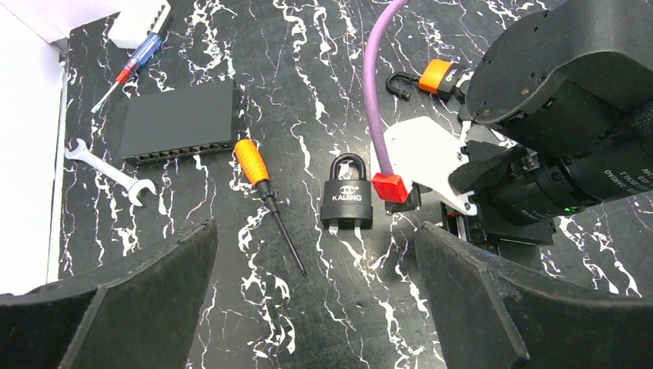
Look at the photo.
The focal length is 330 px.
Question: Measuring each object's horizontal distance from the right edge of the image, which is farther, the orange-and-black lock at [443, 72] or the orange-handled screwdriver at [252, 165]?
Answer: the orange-handled screwdriver

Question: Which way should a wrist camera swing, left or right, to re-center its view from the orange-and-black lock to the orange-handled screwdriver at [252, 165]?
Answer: left

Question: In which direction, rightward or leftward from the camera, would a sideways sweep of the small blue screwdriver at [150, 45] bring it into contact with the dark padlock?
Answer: rightward

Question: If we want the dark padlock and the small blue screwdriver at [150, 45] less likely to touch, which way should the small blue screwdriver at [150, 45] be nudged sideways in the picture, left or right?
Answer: left

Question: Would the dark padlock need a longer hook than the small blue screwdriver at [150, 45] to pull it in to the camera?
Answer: no

